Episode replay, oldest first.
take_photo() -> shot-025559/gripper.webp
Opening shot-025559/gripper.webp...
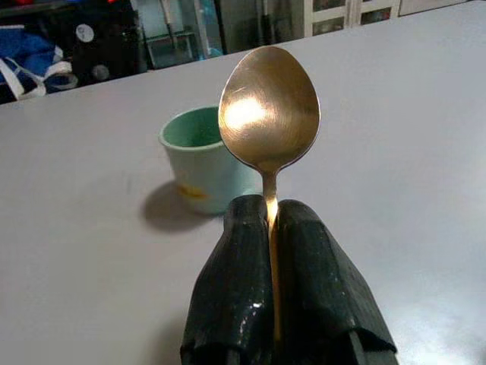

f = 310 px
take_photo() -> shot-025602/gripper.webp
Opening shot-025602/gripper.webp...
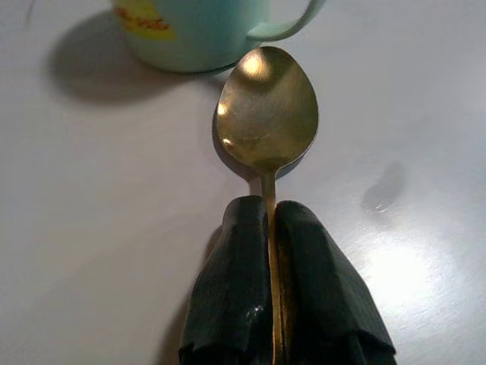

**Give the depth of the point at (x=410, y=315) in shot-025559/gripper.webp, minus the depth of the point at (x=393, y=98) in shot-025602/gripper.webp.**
5.6 centimetres

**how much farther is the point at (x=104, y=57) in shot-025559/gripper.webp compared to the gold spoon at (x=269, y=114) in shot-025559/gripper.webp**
75.4 centimetres

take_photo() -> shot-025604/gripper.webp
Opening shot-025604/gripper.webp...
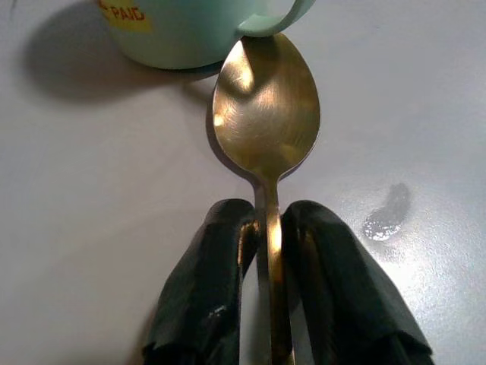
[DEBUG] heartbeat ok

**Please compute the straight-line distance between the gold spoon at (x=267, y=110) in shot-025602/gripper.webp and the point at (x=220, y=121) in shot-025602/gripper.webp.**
2.0 centimetres

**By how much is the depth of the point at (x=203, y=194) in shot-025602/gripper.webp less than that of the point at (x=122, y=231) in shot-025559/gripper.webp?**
17.1 centimetres

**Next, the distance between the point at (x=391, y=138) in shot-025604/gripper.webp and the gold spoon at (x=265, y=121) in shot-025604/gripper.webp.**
5.2 centimetres

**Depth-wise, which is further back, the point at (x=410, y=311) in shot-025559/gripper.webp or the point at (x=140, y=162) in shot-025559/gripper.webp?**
the point at (x=140, y=162) in shot-025559/gripper.webp

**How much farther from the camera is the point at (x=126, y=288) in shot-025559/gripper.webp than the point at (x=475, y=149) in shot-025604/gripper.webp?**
11.9 centimetres

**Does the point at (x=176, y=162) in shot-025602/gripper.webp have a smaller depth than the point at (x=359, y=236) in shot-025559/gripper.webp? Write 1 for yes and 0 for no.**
1

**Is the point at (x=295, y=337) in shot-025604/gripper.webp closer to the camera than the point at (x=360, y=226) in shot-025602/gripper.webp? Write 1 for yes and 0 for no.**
1

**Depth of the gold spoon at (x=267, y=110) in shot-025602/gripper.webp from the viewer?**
12.6 centimetres

